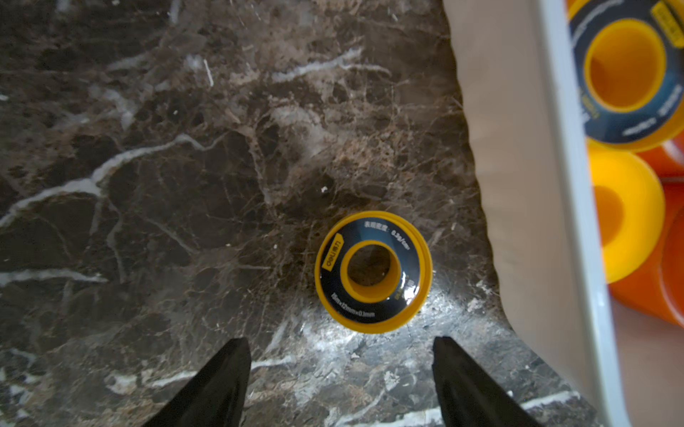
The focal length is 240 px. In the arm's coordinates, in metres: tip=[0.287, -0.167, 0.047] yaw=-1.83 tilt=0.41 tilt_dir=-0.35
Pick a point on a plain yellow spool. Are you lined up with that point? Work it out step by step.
Plain yellow spool: pixel (621, 212)
Spot straight below the gripper: (337, 321)
Gap right in the picture: about 0.128 m
Gap up in the picture: about 0.049 m
Picture right, in the arm's axes = (cos(yaw), sin(yaw)) = (cos(-1.83), sin(-1.83)) = (-0.256, -0.967)
Picture up, in the arm's axes = (-sin(yaw), cos(yaw)) = (0.967, -0.256)
Move = gap right * picture right + gap up * picture up = 0.128 * (-0.256, -0.967) + 0.049 * (0.967, -0.256) = (0.015, -0.136) m
Target = tip + move = (0.287, -0.167) + (0.015, -0.136) = (0.302, -0.303) m
Distance to move = sqrt(0.015^2 + (-0.136)^2) = 0.137 m
Lined up (within 0.02 m)? 0.137 >= 0.02, so no
